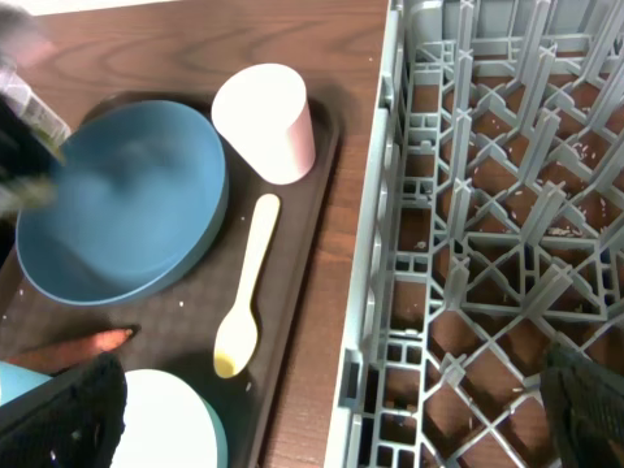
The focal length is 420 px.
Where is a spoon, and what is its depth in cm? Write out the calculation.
Location: (234, 345)
Edges: (227, 377), (272, 194)
Size in pixels = √((272 - 227)² + (377 - 194)²) = 188 px
Actual size ≈ 15.9 cm
Depth = focal length · actual size / size in pixels = 420 · 15.9 / 188 = 35.5 cm
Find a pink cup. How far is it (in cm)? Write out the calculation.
Location: (260, 116)
Edges: (233, 76), (313, 161)
Size in pixels = √((313 - 233)² + (161 - 76)²) = 117 px
Actual size ≈ 9.7 cm
Depth = focal length · actual size / size in pixels = 420 · 9.7 / 117 = 34.8 cm
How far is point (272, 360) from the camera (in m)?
0.32
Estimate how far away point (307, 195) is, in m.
0.38
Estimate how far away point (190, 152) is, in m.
0.42
